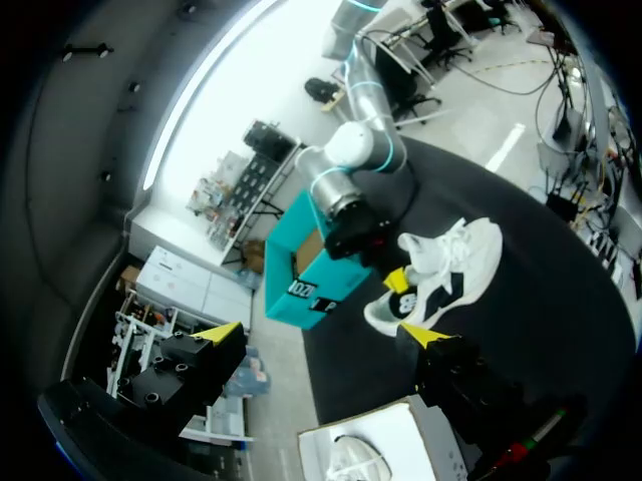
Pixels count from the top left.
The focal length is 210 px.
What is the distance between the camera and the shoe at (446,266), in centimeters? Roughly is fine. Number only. 29
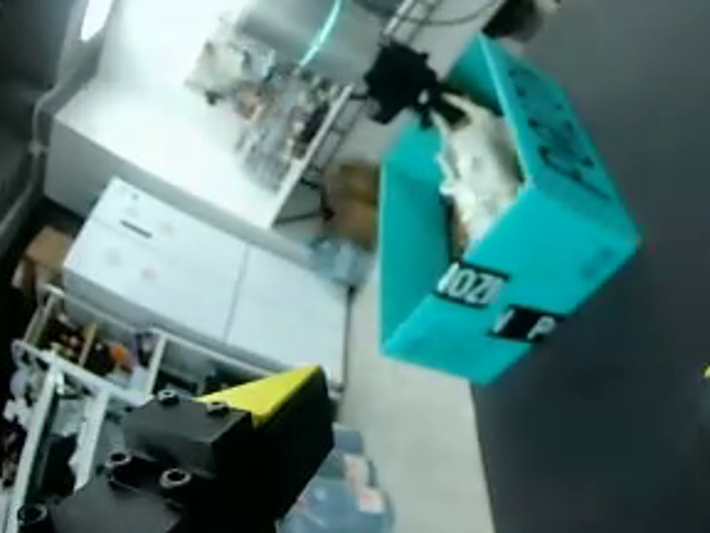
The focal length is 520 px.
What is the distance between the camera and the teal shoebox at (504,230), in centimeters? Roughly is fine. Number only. 47
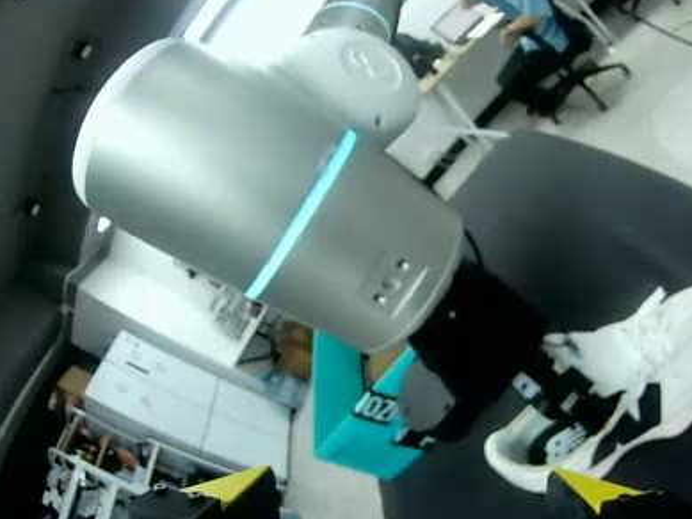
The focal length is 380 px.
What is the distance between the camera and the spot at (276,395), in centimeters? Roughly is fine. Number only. 334
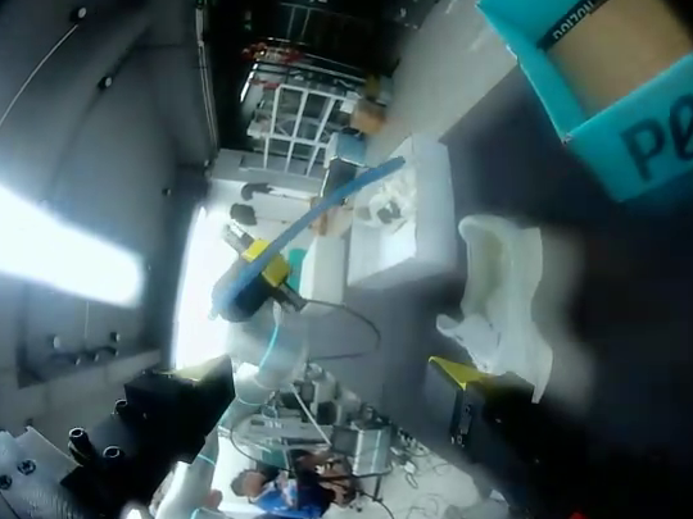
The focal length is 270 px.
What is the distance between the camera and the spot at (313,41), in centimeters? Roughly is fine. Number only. 333
